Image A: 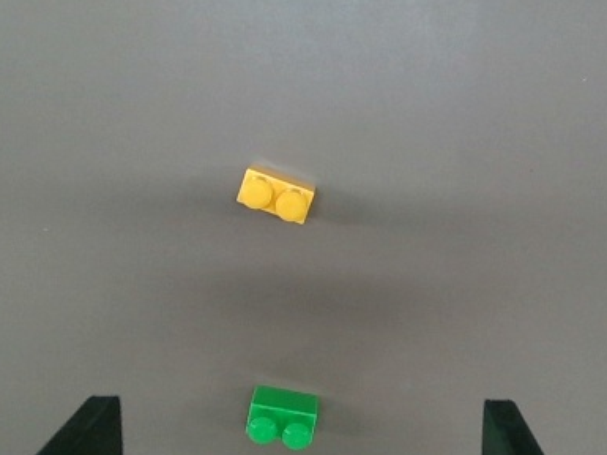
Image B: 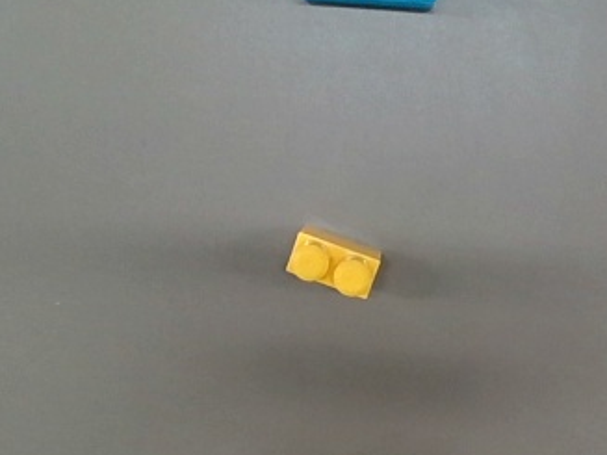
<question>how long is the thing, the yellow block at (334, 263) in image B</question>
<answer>Probably 63 millimeters.</answer>
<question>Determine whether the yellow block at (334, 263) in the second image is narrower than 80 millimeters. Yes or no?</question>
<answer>yes</answer>
